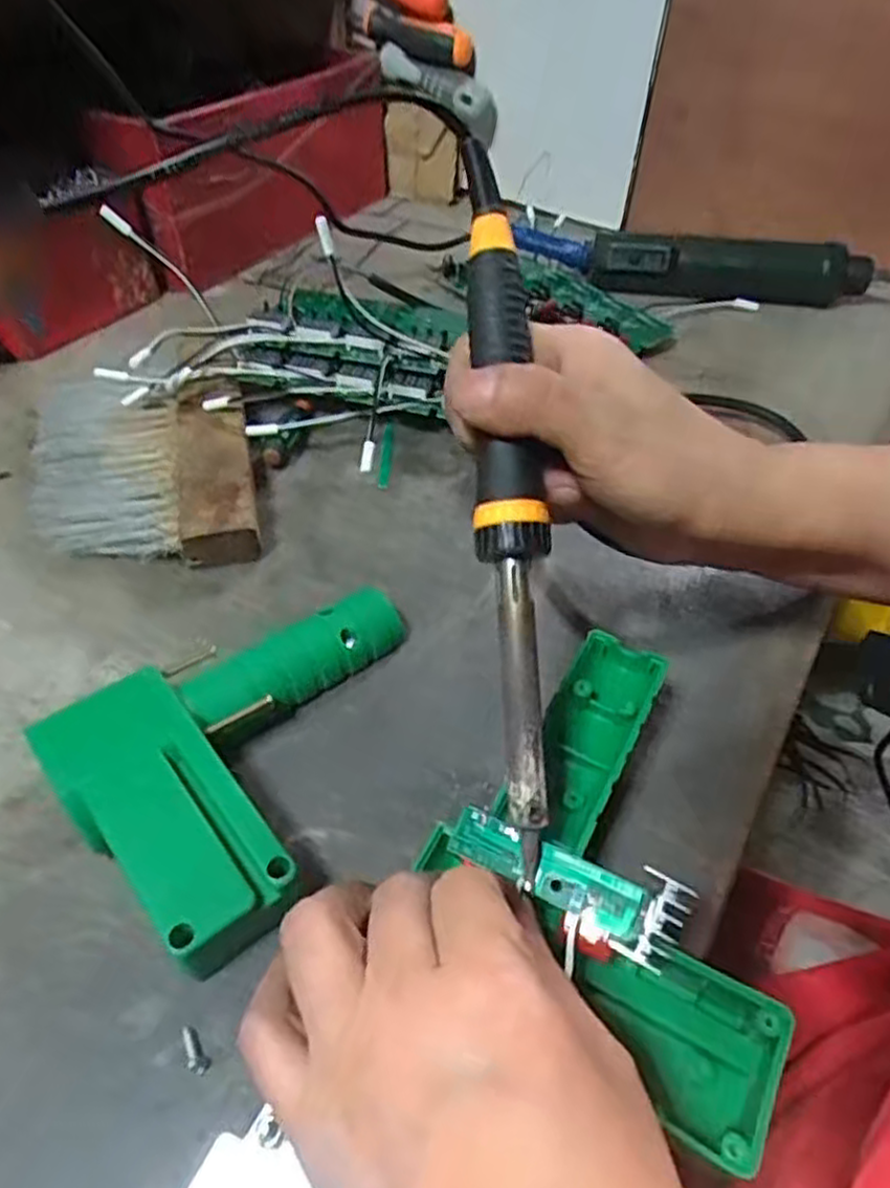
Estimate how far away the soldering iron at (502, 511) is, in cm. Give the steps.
Edge pixels: (506, 216), (526, 887)
Actual size parallel to the image plane ≈ 21.9 cm
Size in pixels = sqrt((526 - 506)^2 + (887 - 216)^2) = 671 px
Focal length ≈ 770 px
Distance = focal length * actual size / size in pixels = 770 * 21.9 / 671 = 25.1 cm
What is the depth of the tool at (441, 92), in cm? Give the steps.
Edge pixels: (382, 46), (497, 125)
Actual size parallel to the image plane ≈ 11.4 cm
Size in pixels = sqrt((497 - 382)^2 + (125 - 46)^2) = 140 px
Distance = focal length * actual size / size in pixels = 770 * 11.4 / 140 = 62.7 cm
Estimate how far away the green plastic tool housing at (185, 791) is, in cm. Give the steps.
Edge pixels: (57, 799), (405, 624)
Actual size parallel to the image plane ≈ 15.3 cm
Size in pixels = sqrt((405 - 57)^2 + (799 - 624)^2) = 390 px
Distance = focal length * actual size / size in pixels = 770 * 15.3 / 390 = 30.2 cm
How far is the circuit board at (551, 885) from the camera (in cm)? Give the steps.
Edge pixels: (452, 828), (642, 921)
Actual size parallel to the image plane ≈ 6.8 cm
Size in pixels = sqrt((642 - 452)^2 + (921 - 828)^2) = 212 px
Distance = focal length * actual size / size in pixels = 770 * 6.8 / 212 = 24.7 cm
